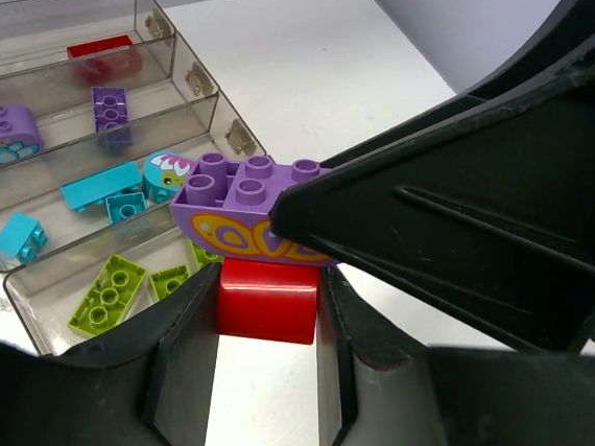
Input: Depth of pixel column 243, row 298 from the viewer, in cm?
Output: The depth is 12.3 centimeters.
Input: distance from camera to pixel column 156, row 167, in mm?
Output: It's roughly 355 millimeters from the lens.
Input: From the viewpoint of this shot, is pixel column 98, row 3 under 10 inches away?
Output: No.
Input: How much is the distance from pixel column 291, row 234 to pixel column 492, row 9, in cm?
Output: They're about 62.2 centimeters apart.
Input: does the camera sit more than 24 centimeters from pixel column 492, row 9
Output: Yes.
